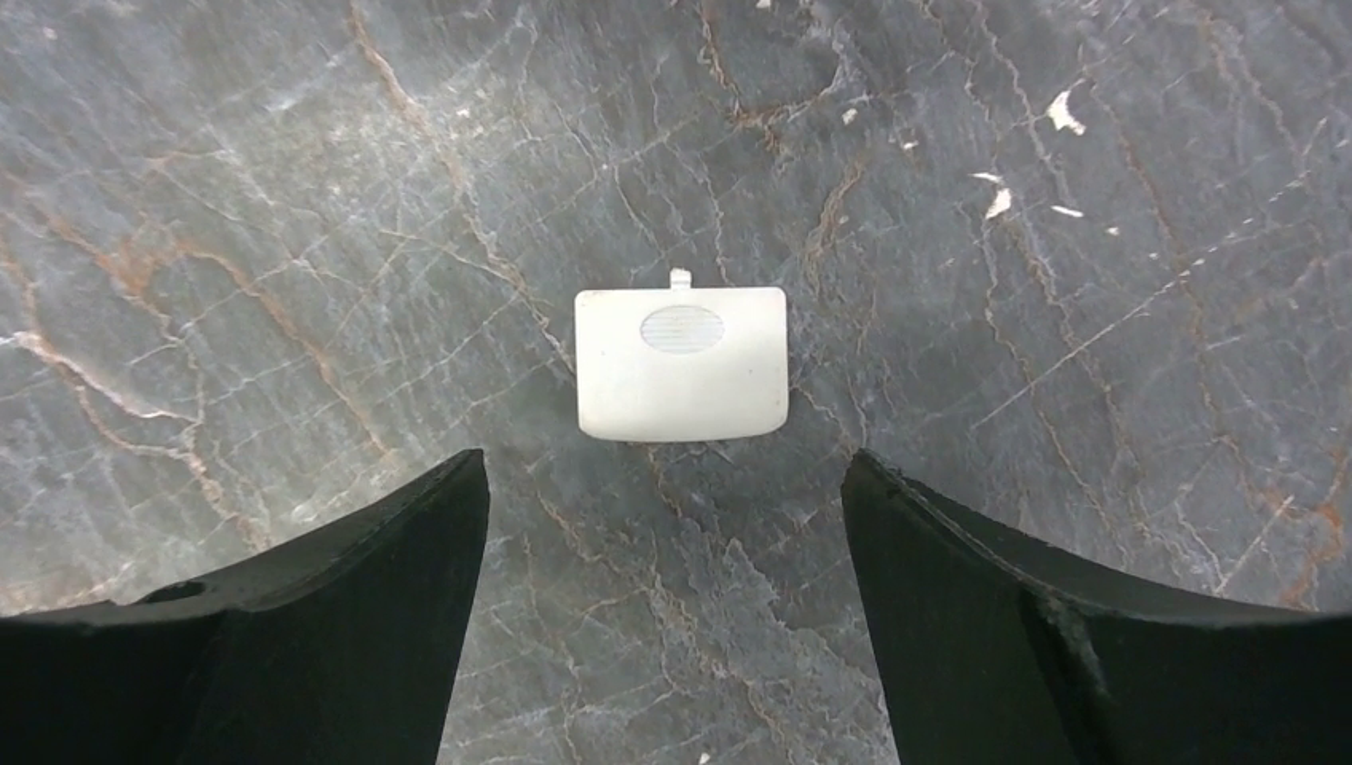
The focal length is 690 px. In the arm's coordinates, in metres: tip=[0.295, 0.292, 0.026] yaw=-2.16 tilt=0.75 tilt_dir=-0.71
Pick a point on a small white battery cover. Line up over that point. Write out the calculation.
Small white battery cover: at (683, 362)
Where the gripper would land: (659, 446)
Error right in the picture ≈ 0.006 m
Error up in the picture ≈ 0.021 m
Picture right, in the arm's axes = (cos(yaw), sin(yaw)) = (cos(-2.16), sin(-2.16)) = (-0.556, -0.831)
Picture up, in the arm's axes = (-sin(yaw), cos(yaw)) = (0.831, -0.556)
Move = error right × picture right + error up × picture up = 0.006 × (-0.556, -0.831) + 0.021 × (0.831, -0.556) = (0.014, -0.017) m
Target = tip + move = (0.295, 0.292) + (0.014, -0.017) = (0.309, 0.275) m
Length of the move = √(0.014² + (-0.017)²) = 0.022 m
Lined up to begin with (within 0.02 m)? 0.022 ≥ 0.02, so no
